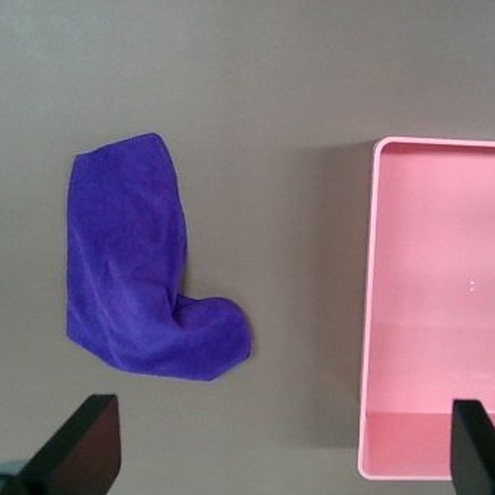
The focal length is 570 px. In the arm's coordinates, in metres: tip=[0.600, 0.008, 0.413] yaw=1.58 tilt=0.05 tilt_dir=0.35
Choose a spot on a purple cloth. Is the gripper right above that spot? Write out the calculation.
Purple cloth: pixel (128, 315)
Going straight down, the gripper lands at: (306, 196)
Error right in the image ≈ -0.178 m
Error up in the image ≈ -0.113 m
Image right, in the arm's axes = (cos(yaw), sin(yaw)) = (cos(1.58), sin(1.58)) = (-0.009, 1.000)
Image up, in the arm's axes = (-sin(yaw), cos(yaw)) = (-1.000, -0.009)
Move = error right * image right + error up * image up = -0.178 * (-0.009, 1.000) + (-0.113) * (-1.000, -0.009) = (0.115, -0.177) m
New position = tip + move = (0.600, 0.008) + (0.115, -0.177) = (0.715, -0.169) m
Distance to move = sqrt(0.115^2 + (-0.177)^2) = 0.211 m
Lined up (within 0.02 m)? 0.211 >= 0.02, so no
